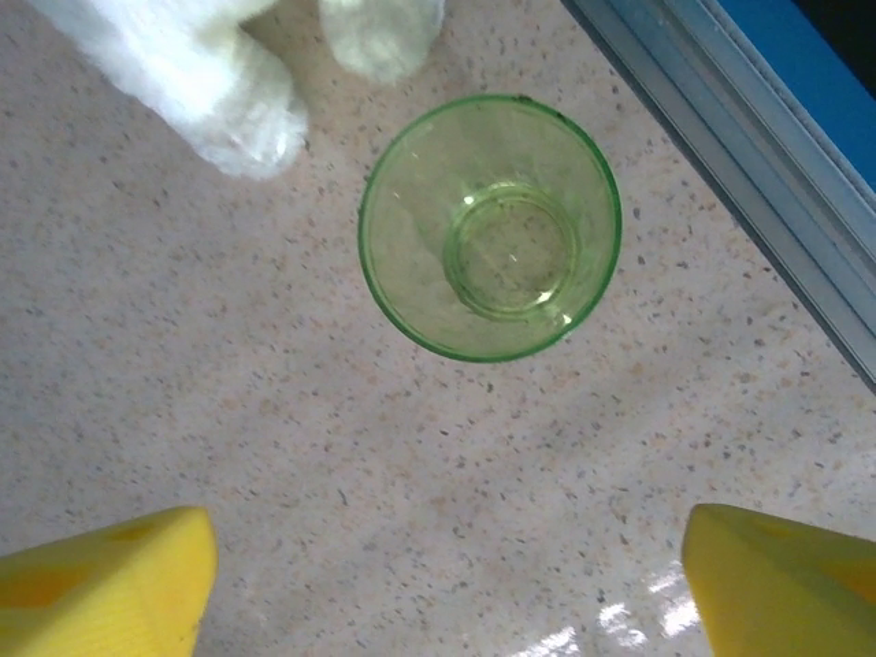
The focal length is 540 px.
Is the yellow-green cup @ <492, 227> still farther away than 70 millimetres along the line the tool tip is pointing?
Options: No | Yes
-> Yes
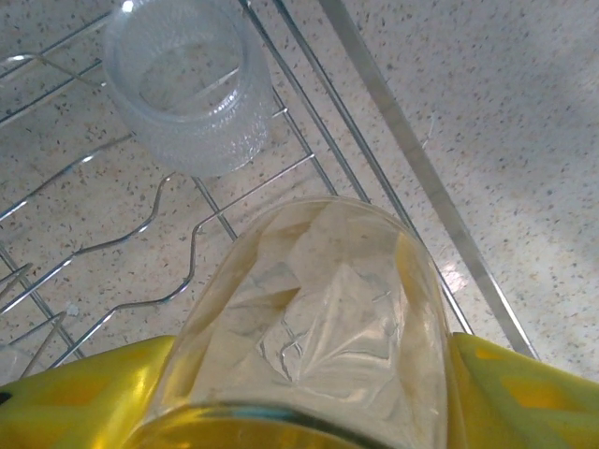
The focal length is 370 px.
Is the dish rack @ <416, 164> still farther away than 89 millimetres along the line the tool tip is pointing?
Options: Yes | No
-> Yes
